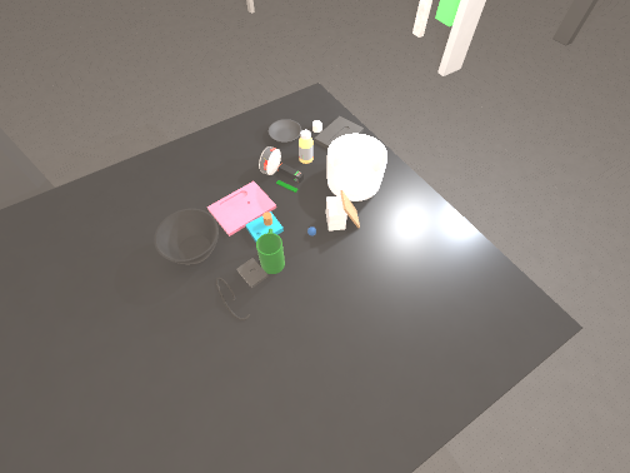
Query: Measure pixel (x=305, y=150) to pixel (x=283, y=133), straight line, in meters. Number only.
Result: 0.172
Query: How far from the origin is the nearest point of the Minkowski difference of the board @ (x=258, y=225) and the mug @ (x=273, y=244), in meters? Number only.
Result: 0.025
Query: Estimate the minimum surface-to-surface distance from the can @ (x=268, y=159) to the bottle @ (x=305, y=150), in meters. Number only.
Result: 0.060
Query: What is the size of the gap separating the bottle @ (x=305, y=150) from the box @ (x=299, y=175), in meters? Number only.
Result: 0.055
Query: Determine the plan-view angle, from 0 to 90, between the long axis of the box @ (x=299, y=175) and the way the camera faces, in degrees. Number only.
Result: 56
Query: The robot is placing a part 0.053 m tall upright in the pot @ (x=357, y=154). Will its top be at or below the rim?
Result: yes
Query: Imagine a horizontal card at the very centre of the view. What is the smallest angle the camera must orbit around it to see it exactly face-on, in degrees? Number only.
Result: 33
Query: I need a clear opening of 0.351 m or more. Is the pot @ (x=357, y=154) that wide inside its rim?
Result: no
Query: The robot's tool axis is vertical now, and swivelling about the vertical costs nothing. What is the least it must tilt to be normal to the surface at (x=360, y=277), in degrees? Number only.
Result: 0
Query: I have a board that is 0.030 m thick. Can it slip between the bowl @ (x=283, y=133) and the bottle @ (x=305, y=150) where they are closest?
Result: yes
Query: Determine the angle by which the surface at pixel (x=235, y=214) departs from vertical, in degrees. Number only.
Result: 90
